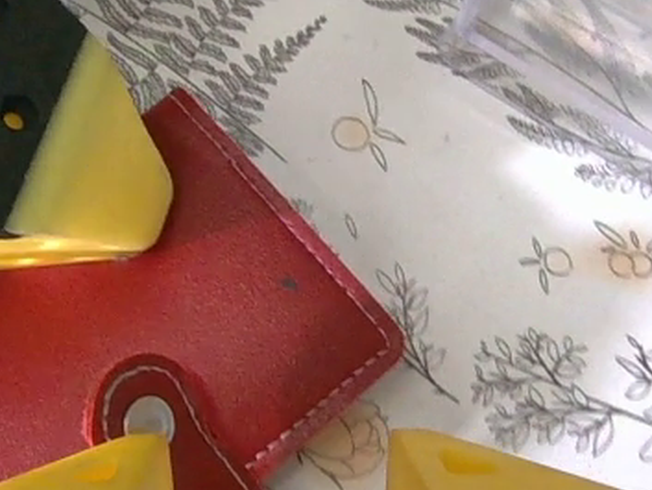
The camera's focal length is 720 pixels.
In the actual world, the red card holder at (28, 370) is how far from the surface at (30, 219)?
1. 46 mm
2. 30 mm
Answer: 1.
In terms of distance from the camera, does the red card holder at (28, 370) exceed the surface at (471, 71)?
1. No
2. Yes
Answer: 1.
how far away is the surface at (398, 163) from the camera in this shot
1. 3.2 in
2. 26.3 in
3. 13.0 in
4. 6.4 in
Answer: 4.
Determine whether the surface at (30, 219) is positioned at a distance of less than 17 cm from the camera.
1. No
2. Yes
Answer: 2.
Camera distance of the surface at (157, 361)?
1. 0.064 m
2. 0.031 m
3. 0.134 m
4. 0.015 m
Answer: 3.
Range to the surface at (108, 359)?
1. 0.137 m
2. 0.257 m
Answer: 1.
